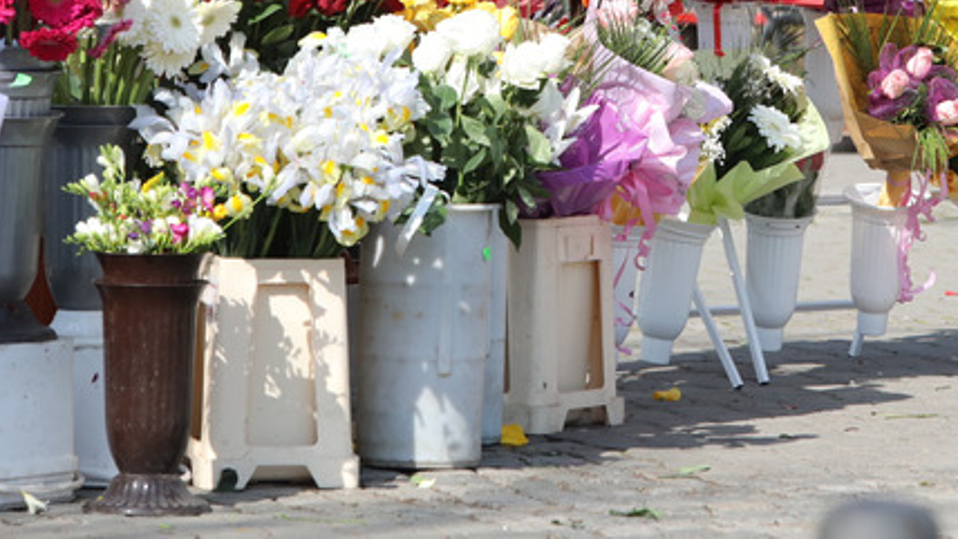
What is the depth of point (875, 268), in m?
13.250
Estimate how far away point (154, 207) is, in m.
9.773
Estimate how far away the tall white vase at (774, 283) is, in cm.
1307.8
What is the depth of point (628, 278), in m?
12.195
